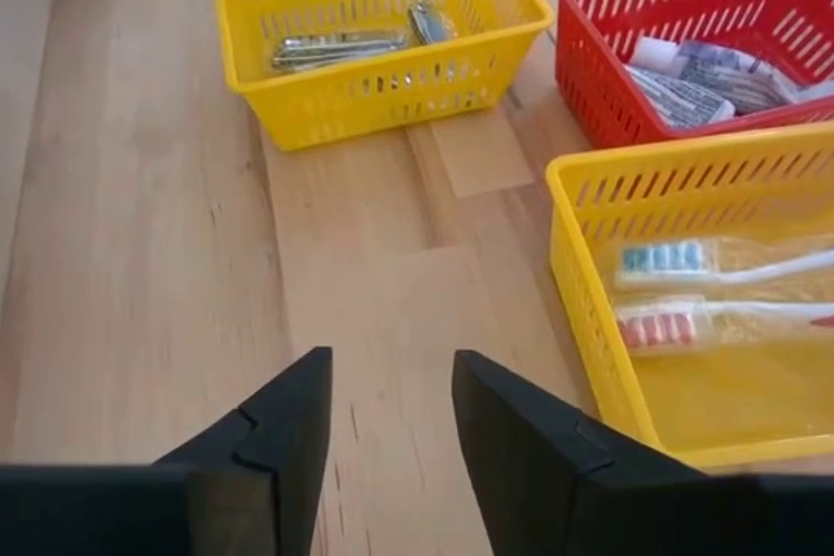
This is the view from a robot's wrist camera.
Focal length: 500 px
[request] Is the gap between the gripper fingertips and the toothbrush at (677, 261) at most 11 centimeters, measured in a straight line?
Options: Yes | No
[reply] No
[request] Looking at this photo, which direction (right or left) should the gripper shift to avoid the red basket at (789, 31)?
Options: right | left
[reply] left
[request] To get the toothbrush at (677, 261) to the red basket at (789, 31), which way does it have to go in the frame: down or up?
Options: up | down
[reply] up
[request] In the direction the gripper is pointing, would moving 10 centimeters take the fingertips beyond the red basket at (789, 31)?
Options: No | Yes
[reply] No
